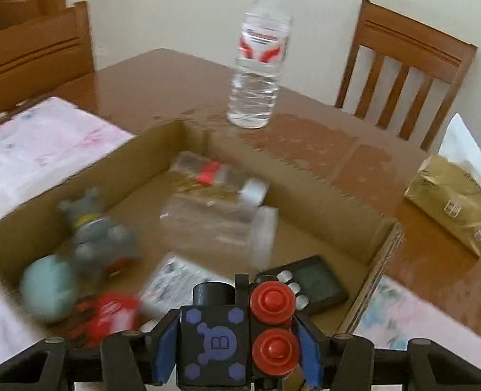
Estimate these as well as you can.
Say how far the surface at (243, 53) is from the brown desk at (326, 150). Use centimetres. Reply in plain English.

The segment joining the surface at (243, 53) and the brown desk at (326, 150) has a length of 17.4 centimetres.

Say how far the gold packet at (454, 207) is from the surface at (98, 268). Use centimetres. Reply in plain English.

The segment joining the gold packet at (454, 207) and the surface at (98, 268) has a length of 38.8 centimetres.

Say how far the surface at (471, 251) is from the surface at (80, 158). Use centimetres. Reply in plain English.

The segment joining the surface at (471, 251) and the surface at (80, 158) has a length of 50.3 centimetres.

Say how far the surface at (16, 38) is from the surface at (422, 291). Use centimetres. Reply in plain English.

The segment joining the surface at (16, 38) and the surface at (422, 291) has a length of 72.8 centimetres.

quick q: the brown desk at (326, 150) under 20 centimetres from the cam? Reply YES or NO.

NO

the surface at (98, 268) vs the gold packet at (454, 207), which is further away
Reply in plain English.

In this photo, of the surface at (98, 268) and the gold packet at (454, 207), the more distant one is the gold packet at (454, 207).

